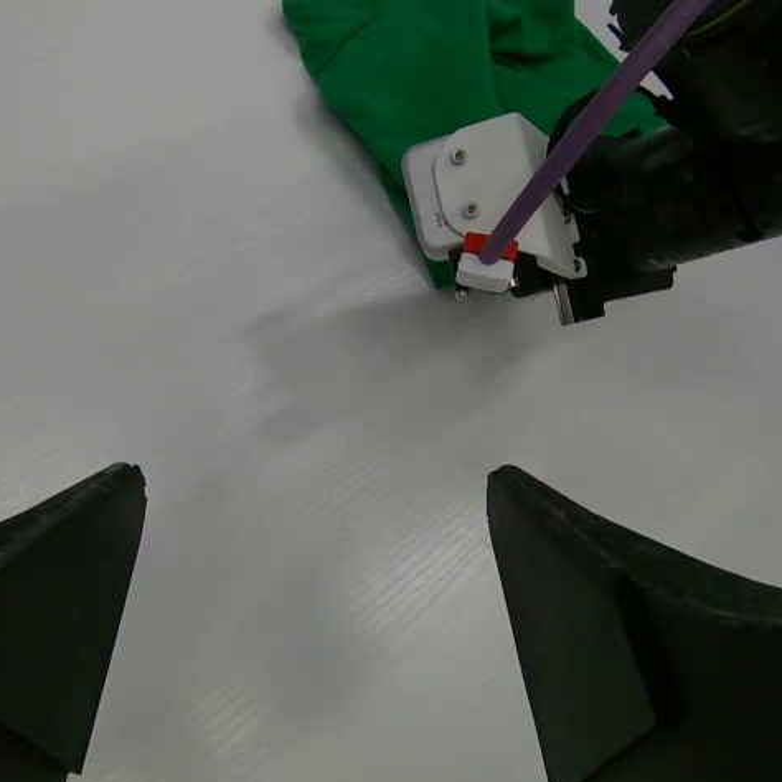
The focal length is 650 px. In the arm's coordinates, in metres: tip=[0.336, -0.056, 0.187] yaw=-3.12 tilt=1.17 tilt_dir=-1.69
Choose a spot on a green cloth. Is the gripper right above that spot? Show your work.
Green cloth: pixel (411, 70)
Spot straight below the gripper: (217, 529)
Gap right in the picture ~ 0.088 m
Gap up in the picture ~ 0.245 m
Picture right, in the arm's axes = (cos(yaw), sin(yaw)) = (cos(-3.12), sin(-3.12)) = (-1.000, -0.022)
Picture up, in the arm's axes = (-sin(yaw), cos(yaw)) = (0.022, -1.000)
Move = gap right * picture right + gap up * picture up = 0.088 * (-1.000, -0.022) + 0.245 * (0.022, -1.000) = (-0.083, -0.247) m
Target = tip + move = (0.336, -0.056) + (-0.083, -0.247) = (0.253, -0.303) m
Distance to move = sqrt((-0.083)**2 + (-0.247)**2) = 0.261 m
Lined up (within 0.02 m)? 0.261 >= 0.02, so no
